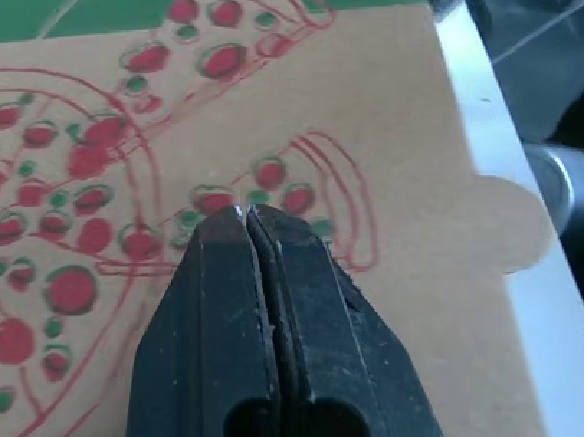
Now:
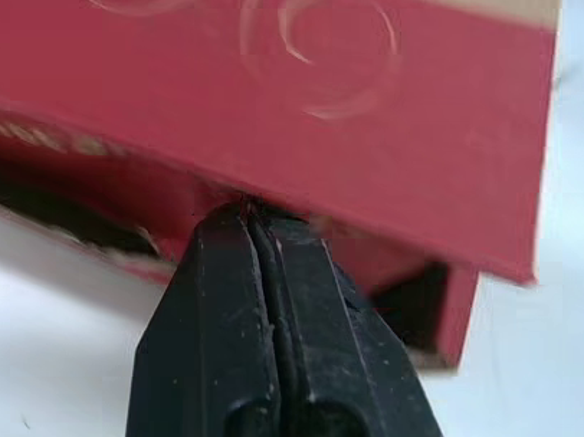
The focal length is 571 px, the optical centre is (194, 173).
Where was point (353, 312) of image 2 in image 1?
on the gripper
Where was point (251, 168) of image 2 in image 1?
out of view
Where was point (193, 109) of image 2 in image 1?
out of view
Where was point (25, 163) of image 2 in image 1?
out of view
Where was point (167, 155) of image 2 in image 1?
out of view
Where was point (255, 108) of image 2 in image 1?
out of view
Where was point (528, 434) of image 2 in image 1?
out of view
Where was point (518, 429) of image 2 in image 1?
out of view
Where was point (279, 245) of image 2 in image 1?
on the gripper
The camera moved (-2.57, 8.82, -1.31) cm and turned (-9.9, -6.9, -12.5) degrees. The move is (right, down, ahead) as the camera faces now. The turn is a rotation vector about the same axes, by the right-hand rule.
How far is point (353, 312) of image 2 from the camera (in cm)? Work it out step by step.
Same point in image 1: it moves with the camera, so can't triangulate
Depth by eye ≈ 6.6 cm
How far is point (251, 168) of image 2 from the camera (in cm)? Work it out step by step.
Same point in image 1: out of view, so can't triangulate
Depth by eye ≈ 9.1 cm
